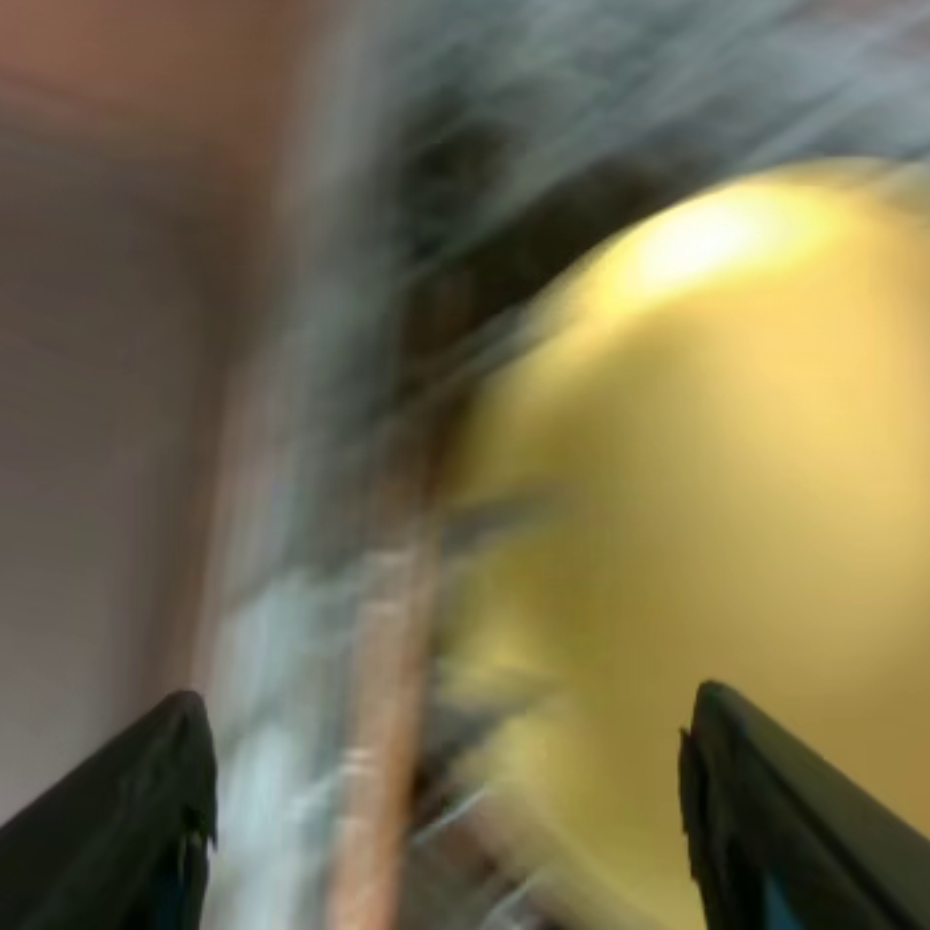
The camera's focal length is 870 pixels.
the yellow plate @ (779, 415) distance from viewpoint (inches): 12.1
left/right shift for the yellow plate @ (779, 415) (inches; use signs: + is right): 4.8
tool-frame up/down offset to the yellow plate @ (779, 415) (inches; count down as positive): 1.8
